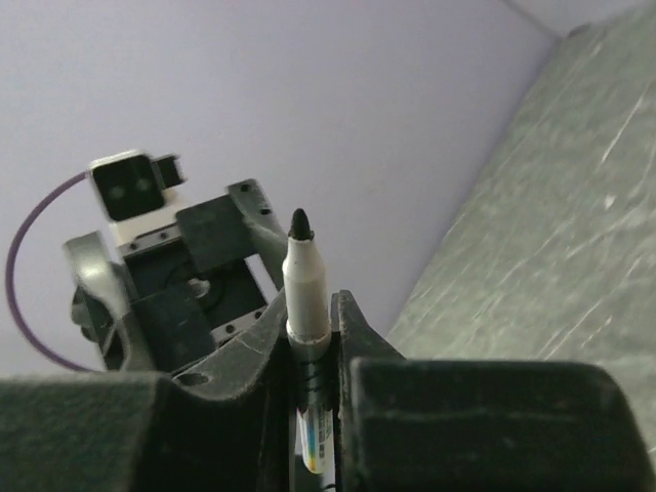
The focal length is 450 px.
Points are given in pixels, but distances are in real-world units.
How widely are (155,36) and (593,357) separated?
71.7 centimetres

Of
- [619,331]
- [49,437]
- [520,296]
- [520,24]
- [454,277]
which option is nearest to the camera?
[49,437]

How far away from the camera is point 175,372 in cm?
25.7

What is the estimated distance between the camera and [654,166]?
0.411 meters

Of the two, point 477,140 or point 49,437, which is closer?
point 49,437

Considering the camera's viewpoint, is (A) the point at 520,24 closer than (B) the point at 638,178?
No

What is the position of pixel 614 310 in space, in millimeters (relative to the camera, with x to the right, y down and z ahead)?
(248, 55, 377)

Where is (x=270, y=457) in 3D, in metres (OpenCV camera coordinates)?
(-0.010, 0.038, 0.080)

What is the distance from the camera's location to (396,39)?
0.727m

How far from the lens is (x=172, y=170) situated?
0.322m

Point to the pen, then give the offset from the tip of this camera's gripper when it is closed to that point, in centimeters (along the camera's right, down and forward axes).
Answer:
(303, 277), offset (-0.3, -1.1, -5.3)

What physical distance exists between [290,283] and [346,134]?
67.4 cm

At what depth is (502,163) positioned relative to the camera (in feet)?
2.308

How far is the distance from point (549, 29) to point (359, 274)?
53.2 cm

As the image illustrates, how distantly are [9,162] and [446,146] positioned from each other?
2.303 ft

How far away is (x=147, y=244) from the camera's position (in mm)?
296

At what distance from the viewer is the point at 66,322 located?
29.13 inches

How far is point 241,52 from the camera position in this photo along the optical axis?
70.3cm
